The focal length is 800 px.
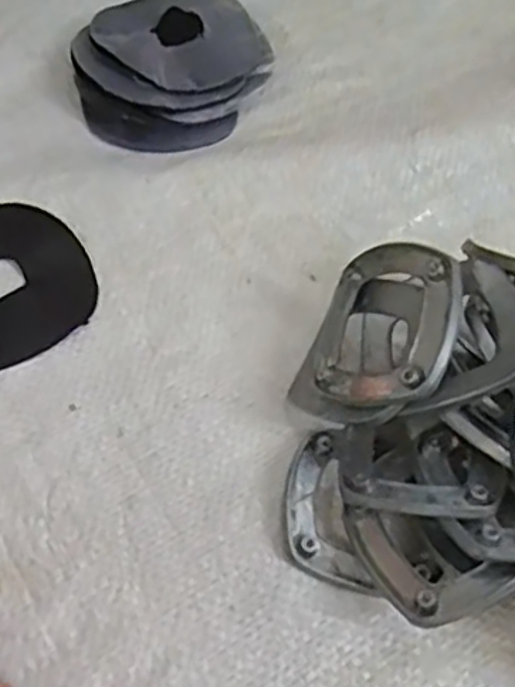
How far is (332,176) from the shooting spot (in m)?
0.38

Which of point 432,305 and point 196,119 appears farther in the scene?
point 196,119

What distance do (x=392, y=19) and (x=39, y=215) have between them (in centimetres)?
24.2

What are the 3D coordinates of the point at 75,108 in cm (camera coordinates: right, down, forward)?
(-9.0, -11.7, 38.9)

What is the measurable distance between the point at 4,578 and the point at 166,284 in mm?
133

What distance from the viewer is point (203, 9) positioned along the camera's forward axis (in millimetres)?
404

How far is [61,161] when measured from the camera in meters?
0.37

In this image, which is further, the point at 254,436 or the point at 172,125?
the point at 172,125

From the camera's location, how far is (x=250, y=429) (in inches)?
12.25

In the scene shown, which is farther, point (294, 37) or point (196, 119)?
point (294, 37)

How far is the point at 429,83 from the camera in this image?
41.7 centimetres

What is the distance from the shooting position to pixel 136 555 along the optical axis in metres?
0.28

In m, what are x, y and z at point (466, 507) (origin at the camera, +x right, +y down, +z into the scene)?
(0.067, 0.053, 0.267)

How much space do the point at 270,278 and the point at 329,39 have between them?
0.17 m

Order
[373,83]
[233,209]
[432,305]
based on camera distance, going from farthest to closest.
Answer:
[373,83]
[233,209]
[432,305]

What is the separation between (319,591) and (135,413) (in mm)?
93

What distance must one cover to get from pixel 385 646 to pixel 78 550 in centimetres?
10.9

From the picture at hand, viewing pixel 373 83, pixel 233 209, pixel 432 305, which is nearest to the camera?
pixel 432 305

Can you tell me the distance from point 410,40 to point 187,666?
34.4 cm

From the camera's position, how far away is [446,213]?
376 mm

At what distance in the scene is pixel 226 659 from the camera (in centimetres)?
27.0

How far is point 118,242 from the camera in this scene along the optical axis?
0.35 metres

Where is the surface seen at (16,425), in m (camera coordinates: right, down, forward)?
(-0.090, 0.031, 0.301)
